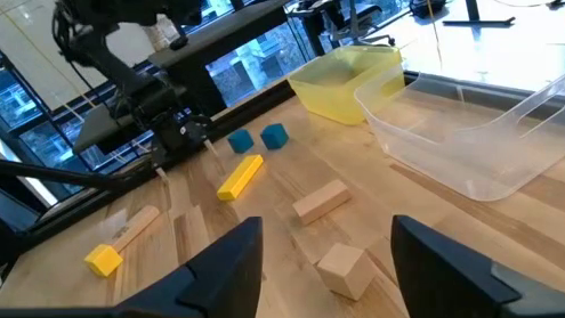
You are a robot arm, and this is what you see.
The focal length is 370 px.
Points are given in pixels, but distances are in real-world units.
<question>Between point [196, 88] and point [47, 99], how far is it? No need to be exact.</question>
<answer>99 in</answer>
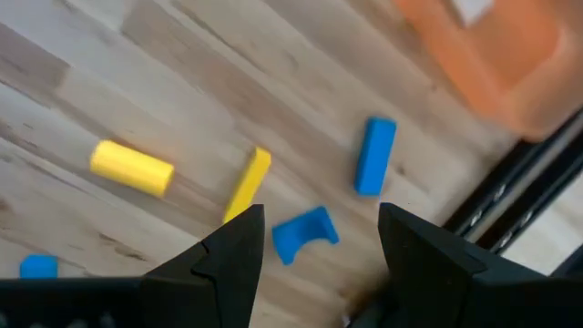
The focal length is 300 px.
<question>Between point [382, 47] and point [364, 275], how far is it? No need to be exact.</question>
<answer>10 in</answer>
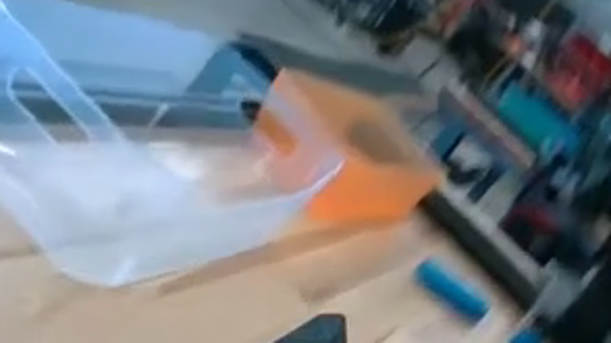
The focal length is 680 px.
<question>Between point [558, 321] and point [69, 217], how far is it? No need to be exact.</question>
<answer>22 in</answer>
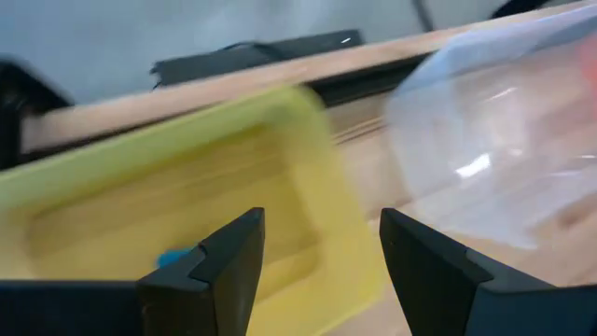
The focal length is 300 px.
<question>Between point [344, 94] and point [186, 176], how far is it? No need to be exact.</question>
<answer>5 in</answer>
